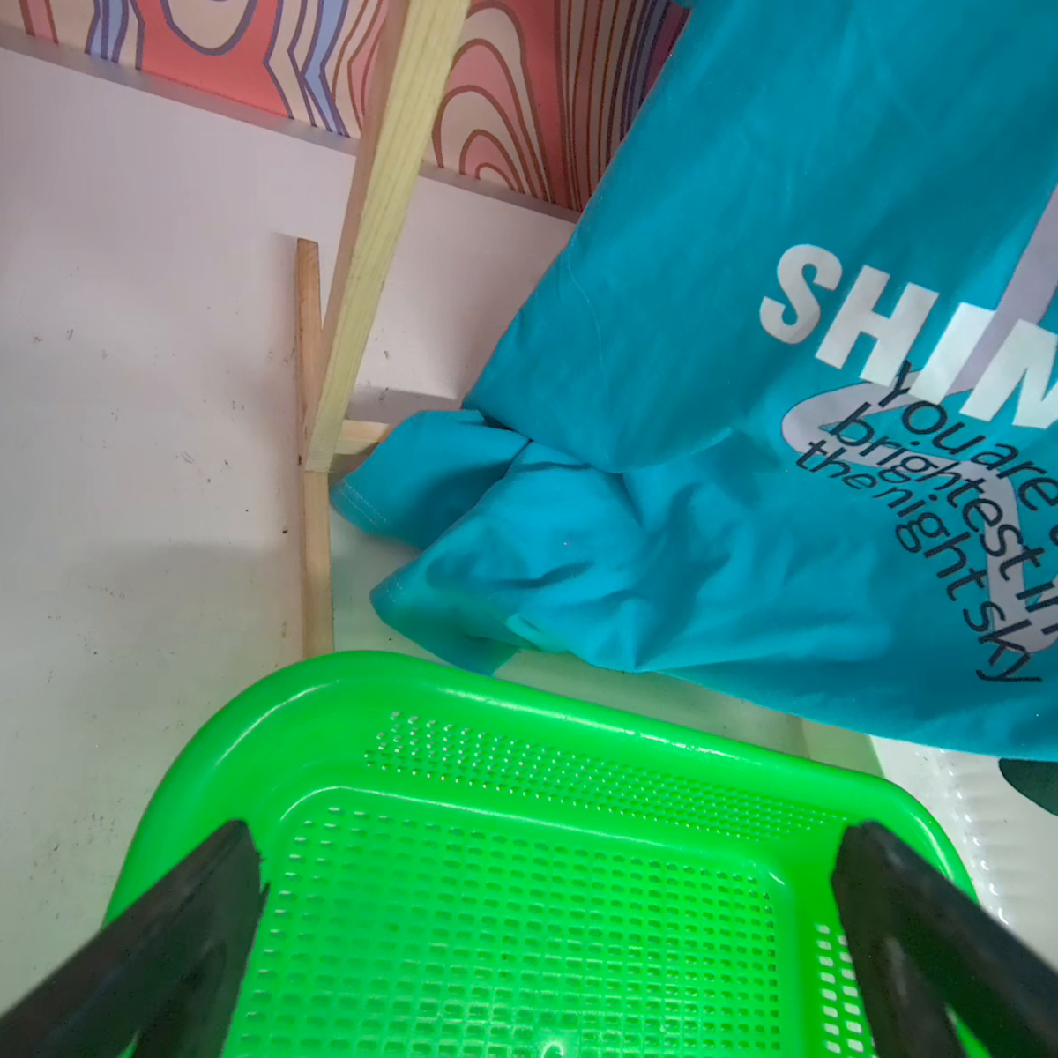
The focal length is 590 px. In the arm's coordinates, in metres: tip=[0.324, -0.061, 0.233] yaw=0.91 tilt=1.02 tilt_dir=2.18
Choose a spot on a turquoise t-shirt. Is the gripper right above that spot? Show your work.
Turquoise t-shirt: pixel (918, 435)
Going straight down, the gripper lands at: (336, 851)
Gap right in the picture ~ 0.159 m
Gap up in the picture ~ 0.128 m
Picture right, in the arm's axes = (cos(yaw), sin(yaw)) = (cos(0.91), sin(0.91)) = (0.614, 0.790)
Picture up, in the arm's axes = (-sin(yaw), cos(yaw)) = (-0.790, 0.614)
Move = gap right * picture right + gap up * picture up = 0.159 * (0.614, 0.790) + 0.128 * (-0.790, 0.614) = (-0.003, 0.204) m
New position = tip + move = (0.324, -0.061) + (-0.003, 0.204) = (0.321, 0.143) m
Length of the move = sqrt((-0.003)**2 + 0.204**2) = 0.204 m
Lined up (within 0.02 m)? 0.204 >= 0.02, so no
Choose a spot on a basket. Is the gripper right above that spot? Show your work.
Basket: pixel (547, 872)
Going straight down, the gripper lands at: (336, 851)
Gap right in the picture ~ 0.105 m
Gap up in the picture ~ -0.010 m
Picture right, in the arm's axes = (cos(yaw), sin(yaw)) = (cos(0.91), sin(0.91)) = (0.614, 0.790)
Picture up, in the arm's axes = (-sin(yaw), cos(yaw)) = (-0.790, 0.614)
Move = gap right * picture right + gap up * picture up = 0.105 * (0.614, 0.790) + (-0.010) * (-0.790, 0.614) = (0.072, 0.077) m
New position = tip + move = (0.324, -0.061) + (0.072, 0.077) = (0.396, 0.016) m
Length of the move = sqrt(0.072**2 + 0.077**2) = 0.105 m
Lined up (within 0.02 m)? 0.105 >= 0.02, so no
